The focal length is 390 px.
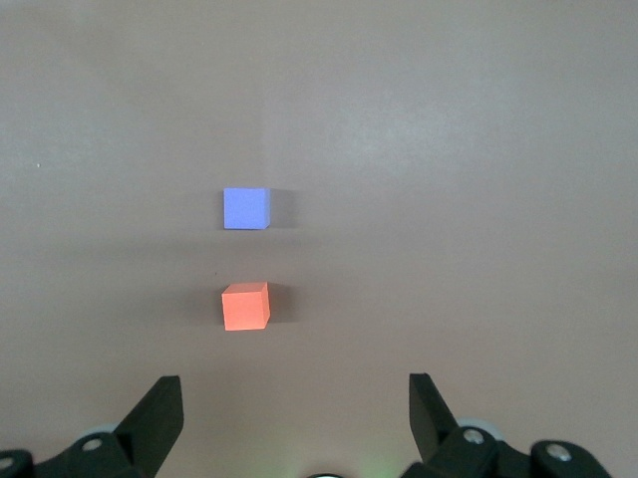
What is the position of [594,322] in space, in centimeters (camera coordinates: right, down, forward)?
(46.3, 13.9, 64.8)

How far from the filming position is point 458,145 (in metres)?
0.605

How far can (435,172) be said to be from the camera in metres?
0.613

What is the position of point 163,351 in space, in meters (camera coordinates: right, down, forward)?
(-0.277, 0.195, 0.676)

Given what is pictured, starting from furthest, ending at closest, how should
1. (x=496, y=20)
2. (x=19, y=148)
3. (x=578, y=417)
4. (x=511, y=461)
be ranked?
(x=578, y=417), (x=19, y=148), (x=496, y=20), (x=511, y=461)

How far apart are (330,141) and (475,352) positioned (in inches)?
17.02

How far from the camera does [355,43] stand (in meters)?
0.584

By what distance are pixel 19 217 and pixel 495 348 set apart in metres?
0.838

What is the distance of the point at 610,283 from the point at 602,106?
0.287m

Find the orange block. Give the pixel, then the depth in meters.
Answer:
(245, 307), 0.603 meters

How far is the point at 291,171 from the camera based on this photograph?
619 mm

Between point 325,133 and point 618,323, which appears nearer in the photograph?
point 325,133

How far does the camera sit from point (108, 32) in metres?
0.590

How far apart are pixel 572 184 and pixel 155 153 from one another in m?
0.672

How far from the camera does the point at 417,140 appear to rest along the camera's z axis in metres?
0.606

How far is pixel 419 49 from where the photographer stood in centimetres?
58.3

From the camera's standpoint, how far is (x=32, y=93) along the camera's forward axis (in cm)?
60.8
